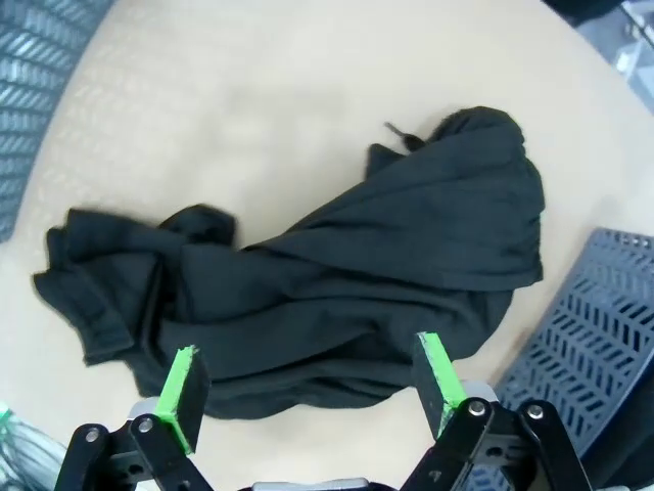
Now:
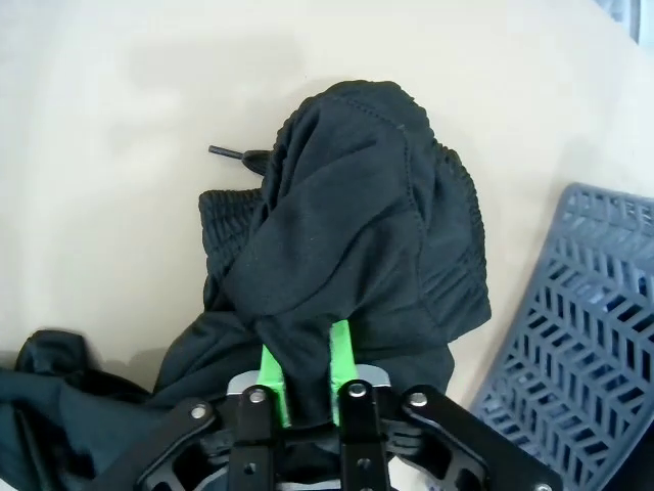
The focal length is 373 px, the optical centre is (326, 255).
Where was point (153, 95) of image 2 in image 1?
[357, 77]
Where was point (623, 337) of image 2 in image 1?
[622, 324]
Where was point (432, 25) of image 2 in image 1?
[529, 92]
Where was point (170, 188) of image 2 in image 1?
[349, 138]
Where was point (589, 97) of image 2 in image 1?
[624, 169]
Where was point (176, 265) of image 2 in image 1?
[334, 189]
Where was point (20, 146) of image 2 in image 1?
[247, 70]
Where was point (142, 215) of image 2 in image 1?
[324, 148]
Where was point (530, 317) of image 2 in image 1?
[555, 316]
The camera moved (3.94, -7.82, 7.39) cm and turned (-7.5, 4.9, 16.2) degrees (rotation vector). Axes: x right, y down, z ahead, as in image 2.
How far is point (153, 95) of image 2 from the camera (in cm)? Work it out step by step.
In image 1: (357, 77)
Lens distortion: too large to triangulate
Depth: about 14.2 cm
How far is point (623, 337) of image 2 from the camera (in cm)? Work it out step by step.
In image 1: (622, 324)
Lens distortion: too large to triangulate
Depth: about 14.5 cm
